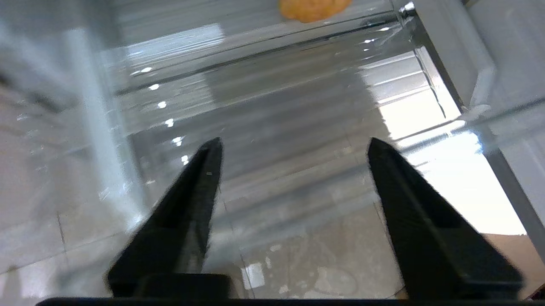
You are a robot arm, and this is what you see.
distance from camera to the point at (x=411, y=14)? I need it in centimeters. It's roughly 41.6 cm from the lens.
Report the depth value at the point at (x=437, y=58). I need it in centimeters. Looks like 40.2 cm.
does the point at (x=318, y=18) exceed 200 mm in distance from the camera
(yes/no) Yes.
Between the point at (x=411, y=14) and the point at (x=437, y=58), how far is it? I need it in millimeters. That's roughly 81 mm.
